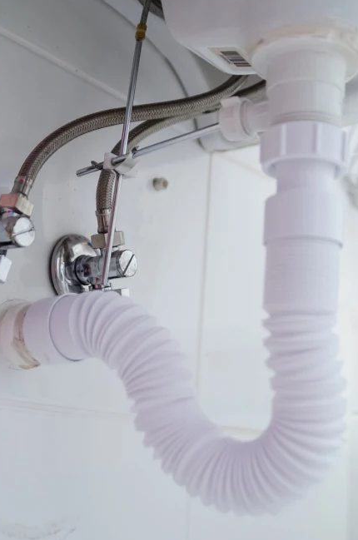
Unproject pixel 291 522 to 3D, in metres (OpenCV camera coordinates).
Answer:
(0.18, 0.41, 1.00)

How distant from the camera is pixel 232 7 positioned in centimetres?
54

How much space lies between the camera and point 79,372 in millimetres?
714

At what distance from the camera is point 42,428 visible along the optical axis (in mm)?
668

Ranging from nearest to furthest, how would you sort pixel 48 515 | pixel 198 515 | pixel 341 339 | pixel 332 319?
pixel 332 319
pixel 48 515
pixel 198 515
pixel 341 339

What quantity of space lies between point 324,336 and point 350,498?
0.75 m

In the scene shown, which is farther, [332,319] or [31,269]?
[31,269]

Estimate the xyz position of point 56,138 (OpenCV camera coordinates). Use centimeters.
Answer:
(-13, -13, 62)

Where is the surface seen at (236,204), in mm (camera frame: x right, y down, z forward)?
(91, -103, 958)

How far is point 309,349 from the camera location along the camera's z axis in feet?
1.53

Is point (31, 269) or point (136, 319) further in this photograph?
point (31, 269)

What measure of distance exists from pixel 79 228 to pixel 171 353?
0.25 meters

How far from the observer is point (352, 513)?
1098 millimetres

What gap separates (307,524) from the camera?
102cm

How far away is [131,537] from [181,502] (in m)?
0.10

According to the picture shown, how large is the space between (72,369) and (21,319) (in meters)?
0.11

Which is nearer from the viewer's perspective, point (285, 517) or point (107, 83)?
point (107, 83)

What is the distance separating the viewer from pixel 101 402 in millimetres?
733

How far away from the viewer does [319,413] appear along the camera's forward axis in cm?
46

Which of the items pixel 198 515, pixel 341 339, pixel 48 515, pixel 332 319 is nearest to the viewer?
pixel 332 319

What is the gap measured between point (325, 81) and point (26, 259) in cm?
36

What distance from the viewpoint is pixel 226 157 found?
95 centimetres

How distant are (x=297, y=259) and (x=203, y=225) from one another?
43 centimetres
